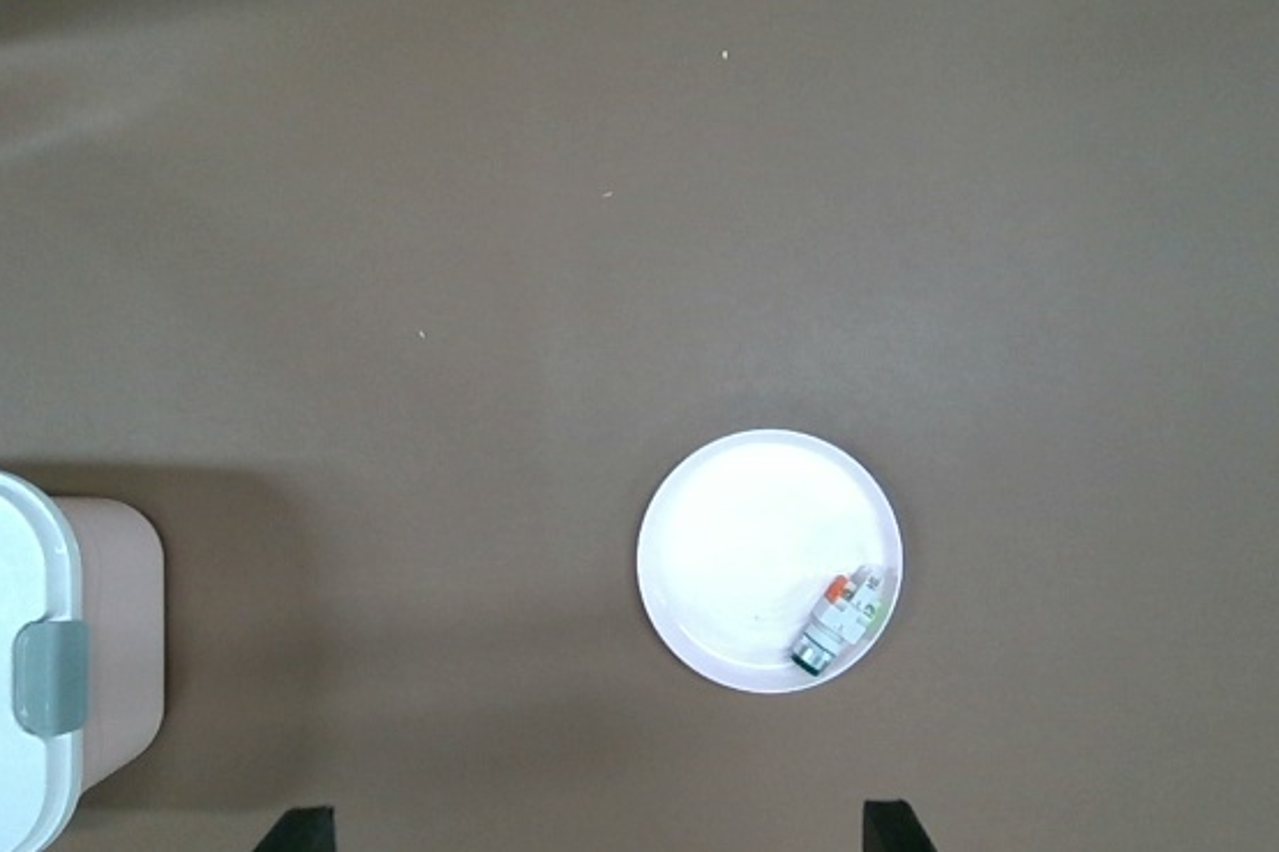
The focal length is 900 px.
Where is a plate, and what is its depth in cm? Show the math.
Position in the image: (769, 513)
Endpoints: (638, 561), (901, 561)
Apparent size = 901 - 638 = 263 px
Physical size ≈ 18.4 cm
Distance = focal length × physical size / apparent size = 900 × 18.4 / 263 = 63.0 cm
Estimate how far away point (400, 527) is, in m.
0.653
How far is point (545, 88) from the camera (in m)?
0.639
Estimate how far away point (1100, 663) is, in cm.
63.2
